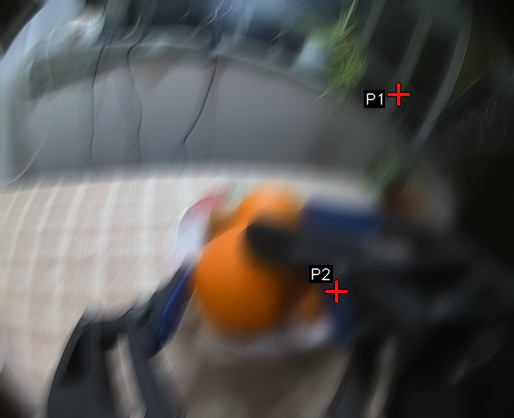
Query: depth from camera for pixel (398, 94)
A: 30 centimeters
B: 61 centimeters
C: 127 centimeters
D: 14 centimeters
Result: C: 127 centimeters
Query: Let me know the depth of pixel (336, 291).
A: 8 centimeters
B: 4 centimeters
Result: A: 8 centimeters
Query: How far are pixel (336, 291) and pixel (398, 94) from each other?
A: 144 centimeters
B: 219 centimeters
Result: B: 219 centimeters
